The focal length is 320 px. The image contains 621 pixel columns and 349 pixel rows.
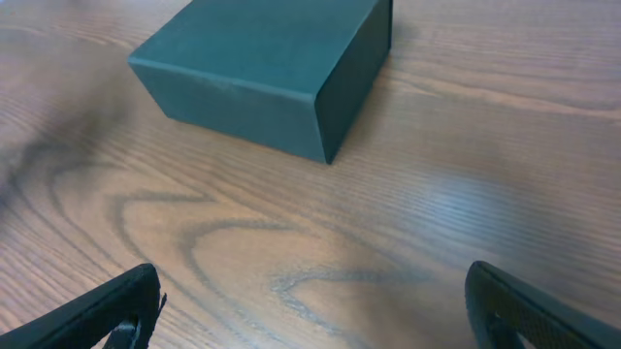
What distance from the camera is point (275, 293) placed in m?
0.237

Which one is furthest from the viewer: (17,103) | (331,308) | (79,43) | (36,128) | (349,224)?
(79,43)

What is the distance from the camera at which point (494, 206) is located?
0.245 m

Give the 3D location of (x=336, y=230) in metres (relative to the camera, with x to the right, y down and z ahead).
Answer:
(0.023, 0.047, 0.257)

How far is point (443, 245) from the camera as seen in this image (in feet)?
0.771

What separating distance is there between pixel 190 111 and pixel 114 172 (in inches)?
4.35

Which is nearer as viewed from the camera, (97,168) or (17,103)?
(97,168)

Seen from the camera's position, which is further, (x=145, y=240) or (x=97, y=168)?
(x=97, y=168)

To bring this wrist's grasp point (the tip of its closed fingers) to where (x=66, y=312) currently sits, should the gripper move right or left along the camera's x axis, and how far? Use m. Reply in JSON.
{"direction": "left", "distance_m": 0.049}

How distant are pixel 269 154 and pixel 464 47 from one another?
0.816 feet

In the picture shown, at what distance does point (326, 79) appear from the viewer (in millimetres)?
230

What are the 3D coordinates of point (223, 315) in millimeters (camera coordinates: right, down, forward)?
(-63, 107, 235)

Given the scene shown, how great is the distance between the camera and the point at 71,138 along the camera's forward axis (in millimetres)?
385

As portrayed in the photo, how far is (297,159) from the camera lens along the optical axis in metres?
0.304

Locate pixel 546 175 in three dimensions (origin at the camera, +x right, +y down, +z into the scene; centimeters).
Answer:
(19.3, 0.3, 25.1)

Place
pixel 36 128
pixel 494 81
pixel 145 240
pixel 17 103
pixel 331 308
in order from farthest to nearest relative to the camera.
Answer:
1. pixel 17 103
2. pixel 36 128
3. pixel 494 81
4. pixel 145 240
5. pixel 331 308

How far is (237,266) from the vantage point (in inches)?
10.02

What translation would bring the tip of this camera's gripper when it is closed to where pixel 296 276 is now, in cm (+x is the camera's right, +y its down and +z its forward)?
(-0.8, 4.5, 14.7)

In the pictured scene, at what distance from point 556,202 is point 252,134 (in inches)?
10.16

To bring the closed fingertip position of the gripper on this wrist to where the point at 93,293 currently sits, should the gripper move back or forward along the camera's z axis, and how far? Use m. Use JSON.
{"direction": "back", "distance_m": 0.023}

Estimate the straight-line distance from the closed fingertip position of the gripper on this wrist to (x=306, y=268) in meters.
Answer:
0.155

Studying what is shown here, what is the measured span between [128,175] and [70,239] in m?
0.079

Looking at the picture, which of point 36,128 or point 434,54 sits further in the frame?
point 36,128

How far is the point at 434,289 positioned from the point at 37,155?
45.7 centimetres

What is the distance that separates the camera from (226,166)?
0.315 metres

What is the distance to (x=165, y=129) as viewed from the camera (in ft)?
1.188

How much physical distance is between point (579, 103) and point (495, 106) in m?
0.070
